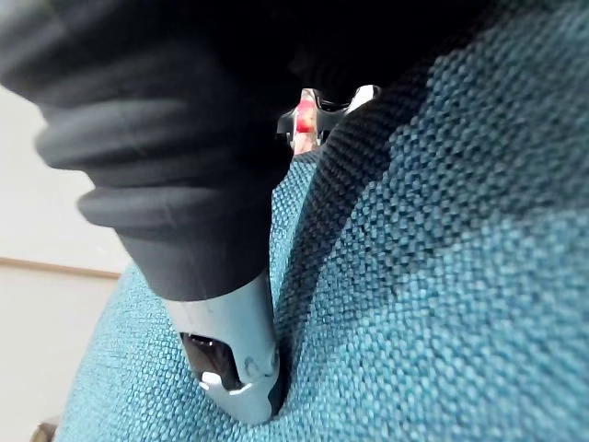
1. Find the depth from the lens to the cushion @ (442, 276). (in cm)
5.7 centimetres
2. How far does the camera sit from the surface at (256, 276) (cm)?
6.5 centimetres
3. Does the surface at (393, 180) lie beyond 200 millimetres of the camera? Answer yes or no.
no
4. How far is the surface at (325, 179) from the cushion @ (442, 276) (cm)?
4.1 centimetres
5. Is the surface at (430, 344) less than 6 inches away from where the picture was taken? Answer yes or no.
yes
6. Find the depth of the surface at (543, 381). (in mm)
44 millimetres
